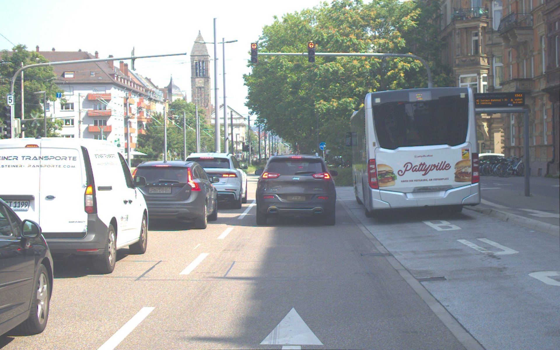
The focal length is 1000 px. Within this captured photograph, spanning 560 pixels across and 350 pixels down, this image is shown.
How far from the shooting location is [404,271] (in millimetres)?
13794

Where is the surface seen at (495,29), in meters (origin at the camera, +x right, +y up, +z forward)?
(16.65, 10.80, 76.69)

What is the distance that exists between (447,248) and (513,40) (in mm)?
43883

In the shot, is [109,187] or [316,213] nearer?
[109,187]

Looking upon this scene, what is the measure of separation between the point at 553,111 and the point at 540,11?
21.0 feet

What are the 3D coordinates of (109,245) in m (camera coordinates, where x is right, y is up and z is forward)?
(-2.15, -0.94, 12.75)

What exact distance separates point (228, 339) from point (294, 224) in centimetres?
1438

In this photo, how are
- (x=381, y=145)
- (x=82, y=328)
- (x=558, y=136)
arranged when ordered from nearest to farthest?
(x=82, y=328), (x=381, y=145), (x=558, y=136)

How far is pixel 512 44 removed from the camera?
62792 millimetres

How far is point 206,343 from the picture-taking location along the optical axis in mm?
8306

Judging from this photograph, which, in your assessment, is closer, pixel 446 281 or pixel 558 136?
pixel 446 281

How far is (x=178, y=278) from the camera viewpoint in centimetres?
1288

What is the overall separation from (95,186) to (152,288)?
1.70 meters

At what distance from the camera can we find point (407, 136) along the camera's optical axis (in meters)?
22.5

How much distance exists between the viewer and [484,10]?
77241 mm

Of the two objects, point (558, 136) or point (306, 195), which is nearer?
point (306, 195)

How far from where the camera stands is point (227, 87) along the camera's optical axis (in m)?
61.2

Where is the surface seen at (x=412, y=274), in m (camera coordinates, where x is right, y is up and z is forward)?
(1.80, -1.38, 13.42)

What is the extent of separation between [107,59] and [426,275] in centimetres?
2839

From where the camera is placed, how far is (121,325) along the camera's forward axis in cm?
921

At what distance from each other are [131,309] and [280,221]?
12240 mm

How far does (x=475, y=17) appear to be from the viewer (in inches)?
3011

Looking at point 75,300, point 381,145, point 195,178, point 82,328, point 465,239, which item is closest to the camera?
point 82,328
